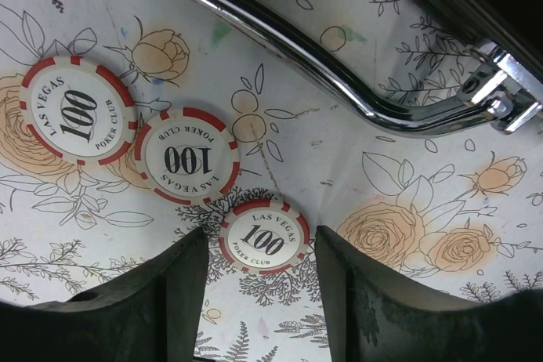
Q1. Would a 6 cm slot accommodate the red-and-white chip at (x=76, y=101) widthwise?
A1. yes

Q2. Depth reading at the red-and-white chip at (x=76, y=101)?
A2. That's 11.8 cm.

